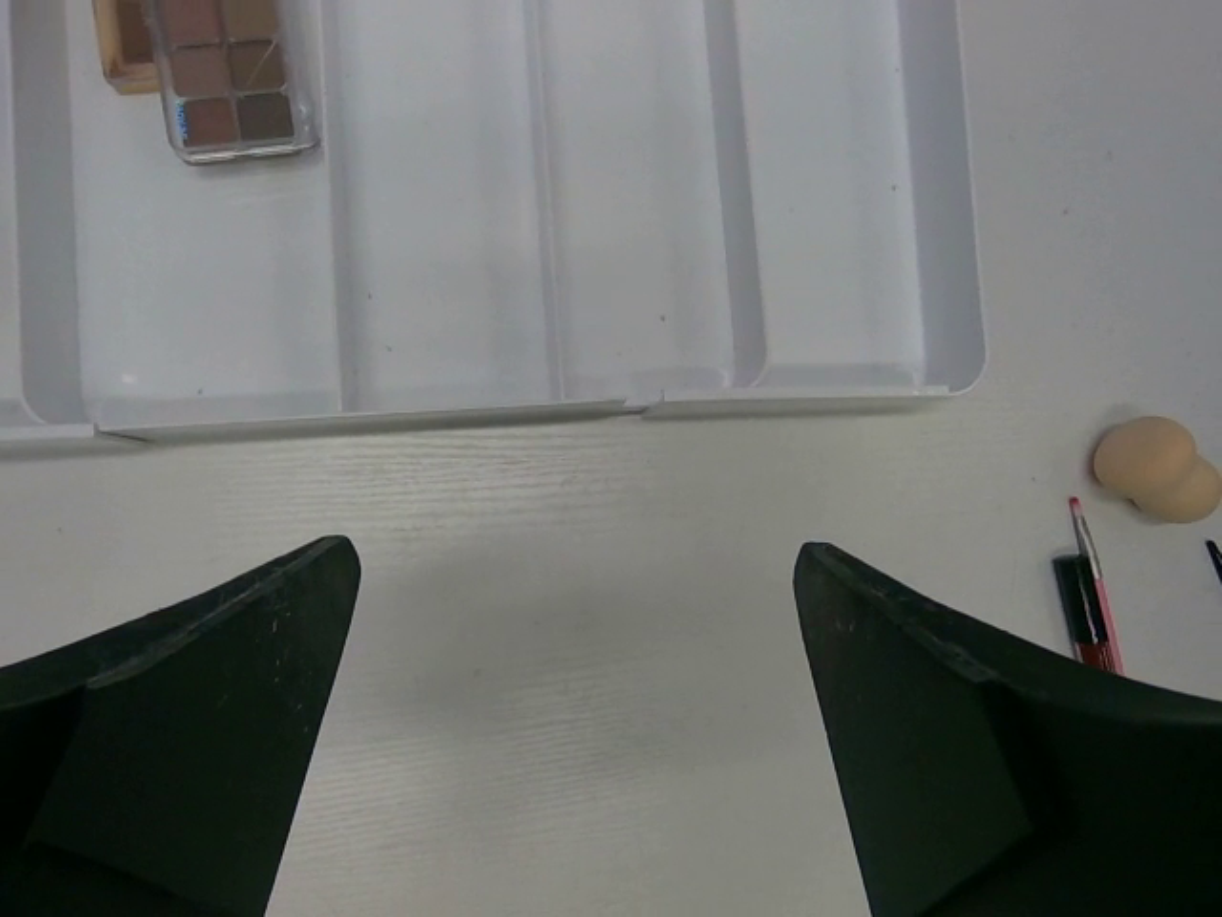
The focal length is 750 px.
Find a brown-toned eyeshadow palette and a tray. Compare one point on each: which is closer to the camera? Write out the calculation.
Brown-toned eyeshadow palette: at (235, 85), depth ≈ 27.7 cm
Tray: at (944, 287), depth ≈ 31.7 cm
Comparison: 27.7 < 31.7
Answer: brown-toned eyeshadow palette
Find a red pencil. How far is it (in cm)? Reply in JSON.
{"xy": [1102, 597], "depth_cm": 33.5}
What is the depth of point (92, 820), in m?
0.073
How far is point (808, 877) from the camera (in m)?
0.312
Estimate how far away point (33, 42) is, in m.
0.280
